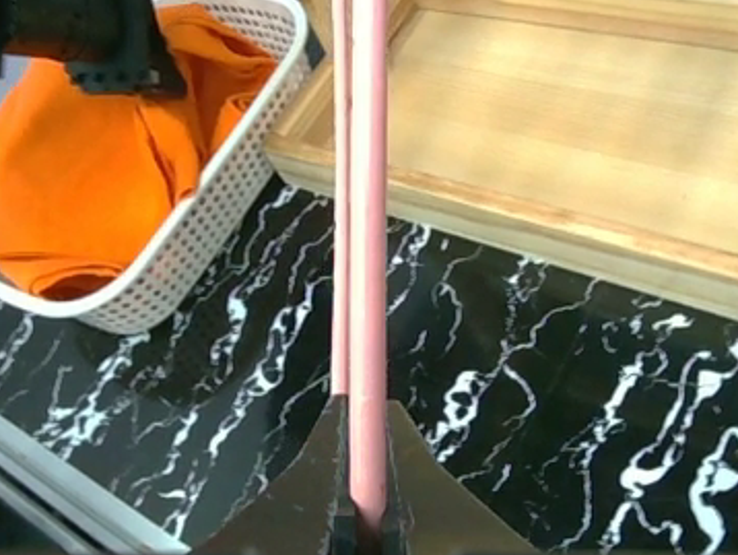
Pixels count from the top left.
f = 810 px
the depth at point (557, 17) in mm?
699 mm
the depth at point (283, 374) in mm?
622 mm
the depth at point (48, 450) in mm?
665 mm
